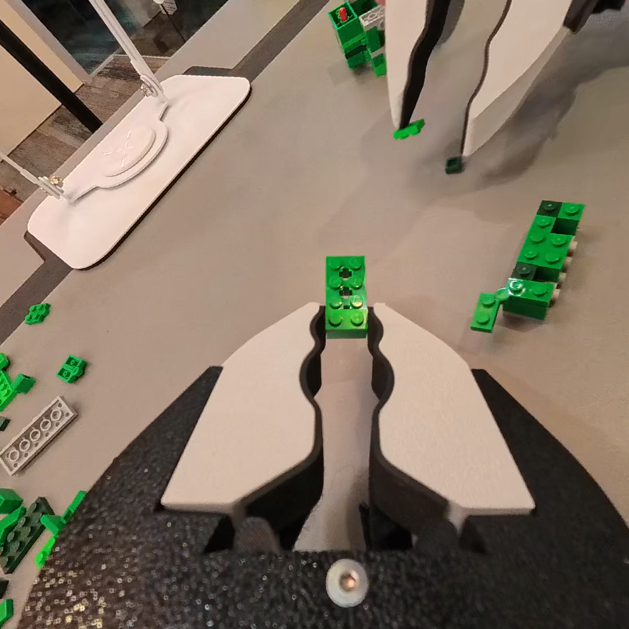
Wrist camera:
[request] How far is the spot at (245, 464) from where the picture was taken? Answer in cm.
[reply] 7.0 cm
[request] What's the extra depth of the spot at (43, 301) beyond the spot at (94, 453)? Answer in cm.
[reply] 10.6 cm
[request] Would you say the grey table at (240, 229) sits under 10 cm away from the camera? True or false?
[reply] False
